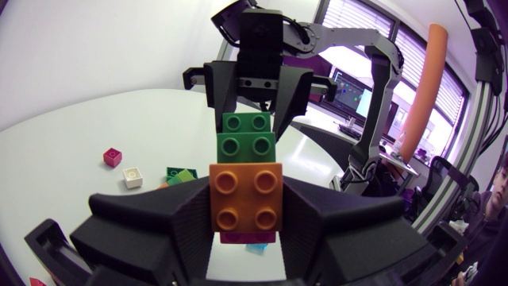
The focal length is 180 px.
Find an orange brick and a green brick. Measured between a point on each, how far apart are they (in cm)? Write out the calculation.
Orange brick: pixel (247, 195), depth ≈ 8.0 cm
Green brick: pixel (248, 136), depth ≈ 9.3 cm
Difference across the image ≈ 2.7 cm
Depth difference = 9.3 − 8.0 = 1.3 cm
Straight-line distance = √(difference across the image² + depth difference²) = √(2.7² + 1.3²) = 3.0 cm
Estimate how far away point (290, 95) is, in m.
0.14
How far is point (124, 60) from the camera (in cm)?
58.3
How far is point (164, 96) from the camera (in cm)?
75.5
